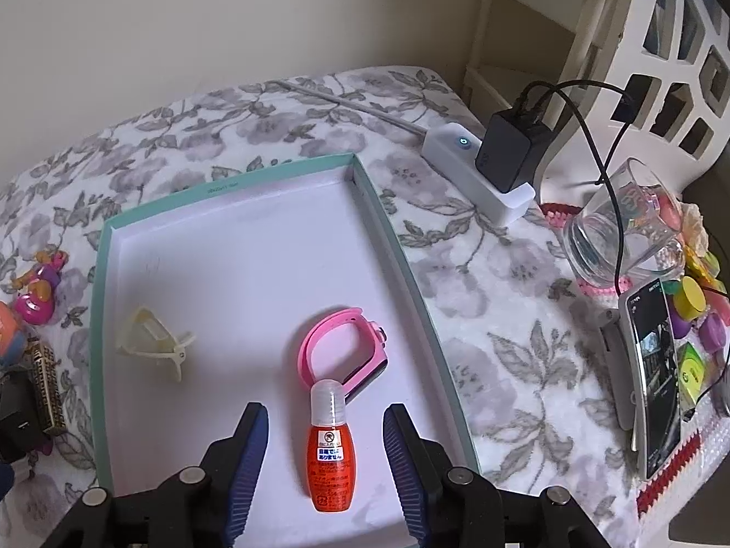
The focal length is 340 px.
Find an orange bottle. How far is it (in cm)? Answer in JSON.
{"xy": [330, 445], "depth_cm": 17.2}
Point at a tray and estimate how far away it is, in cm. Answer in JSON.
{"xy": [238, 263], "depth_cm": 25.4}
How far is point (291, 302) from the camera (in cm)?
24.0
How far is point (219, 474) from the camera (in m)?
0.078
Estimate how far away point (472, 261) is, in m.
0.251
